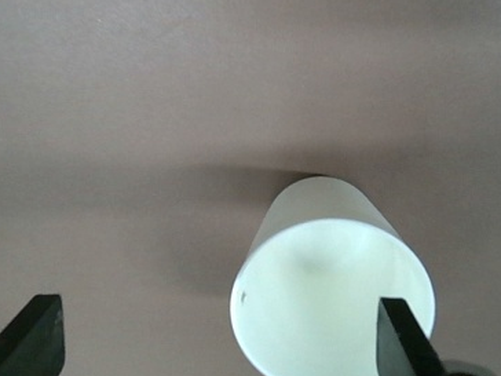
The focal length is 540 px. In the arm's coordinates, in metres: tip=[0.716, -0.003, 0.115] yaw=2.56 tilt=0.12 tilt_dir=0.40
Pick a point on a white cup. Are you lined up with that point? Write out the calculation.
White cup: at (326, 255)
Spot straight below the gripper: (249, 199)
Gap right in the image ≈ 0.040 m
Gap up in the image ≈ -0.030 m
Image right, in the arm's axes = (cos(yaw), sin(yaw)) = (cos(2.56), sin(2.56)) = (-0.836, 0.549)
Image up, in the arm's axes = (-sin(yaw), cos(yaw)) = (-0.549, -0.836)
Move = gap right × image right + gap up × image up = 0.040 × (-0.836, 0.549) + (-0.030) × (-0.549, -0.836) = (-0.017, 0.047) m
Goal = tip + move = (0.716, -0.003) + (-0.017, 0.047) = (0.699, 0.044) m
Distance to move = √((-0.017)² + 0.047²) = 0.050 m
Lined up (within 0.02 m)? 0.050 ≥ 0.02, so no
